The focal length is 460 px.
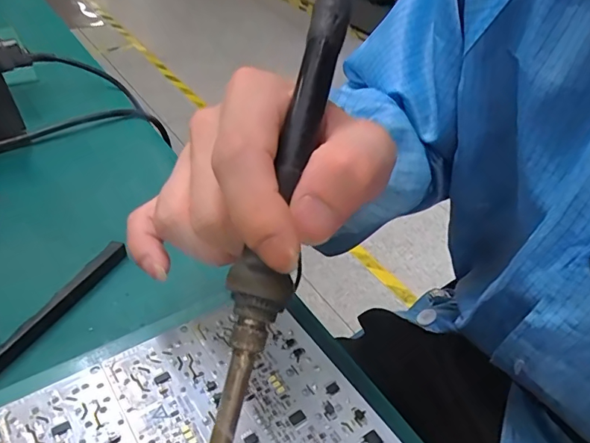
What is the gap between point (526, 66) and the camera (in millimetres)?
253

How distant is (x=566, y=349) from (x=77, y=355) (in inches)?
9.96

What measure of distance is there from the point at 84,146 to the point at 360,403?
320 mm

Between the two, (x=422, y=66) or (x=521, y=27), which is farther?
(x=422, y=66)

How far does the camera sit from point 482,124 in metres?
0.312

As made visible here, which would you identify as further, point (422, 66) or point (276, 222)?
point (422, 66)

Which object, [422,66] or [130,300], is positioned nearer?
[130,300]

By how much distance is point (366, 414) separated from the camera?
19.0 centimetres

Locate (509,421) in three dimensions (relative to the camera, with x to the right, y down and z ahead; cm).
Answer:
(16.1, 15.1, 34.7)

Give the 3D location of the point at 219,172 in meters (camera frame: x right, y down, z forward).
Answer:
(-0.025, -0.016, 0.152)

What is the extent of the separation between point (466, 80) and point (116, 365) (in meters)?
0.260

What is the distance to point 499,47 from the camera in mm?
274

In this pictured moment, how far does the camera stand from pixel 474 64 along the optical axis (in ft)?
0.949

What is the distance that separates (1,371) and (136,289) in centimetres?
7.7

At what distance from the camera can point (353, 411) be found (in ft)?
0.627

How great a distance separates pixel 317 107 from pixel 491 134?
0.615ft

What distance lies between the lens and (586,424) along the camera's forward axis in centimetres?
26.6

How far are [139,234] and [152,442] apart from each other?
0.082m

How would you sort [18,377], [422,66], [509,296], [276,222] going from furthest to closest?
[422,66] → [509,296] → [18,377] → [276,222]

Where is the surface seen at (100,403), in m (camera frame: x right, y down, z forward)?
(-0.080, 0.074, 0.180)

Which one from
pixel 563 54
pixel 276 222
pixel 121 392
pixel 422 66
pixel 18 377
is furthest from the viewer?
pixel 422 66

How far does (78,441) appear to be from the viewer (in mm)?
167

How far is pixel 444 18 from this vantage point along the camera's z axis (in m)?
0.291
